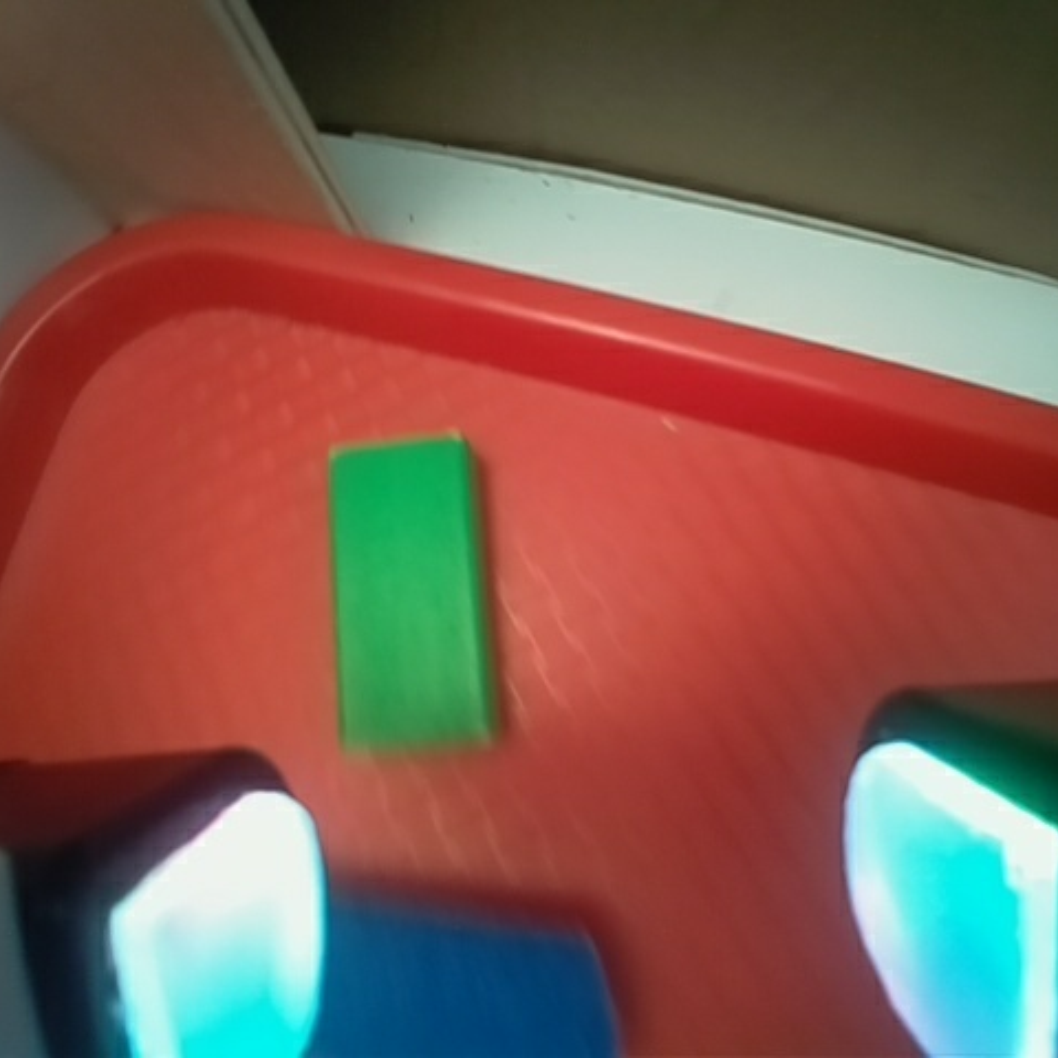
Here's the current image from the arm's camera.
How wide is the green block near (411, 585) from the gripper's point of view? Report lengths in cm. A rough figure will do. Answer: about 3 centimetres
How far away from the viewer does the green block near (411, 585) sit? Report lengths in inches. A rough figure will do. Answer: about 6 inches
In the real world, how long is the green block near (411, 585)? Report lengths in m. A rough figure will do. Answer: about 0.06 metres
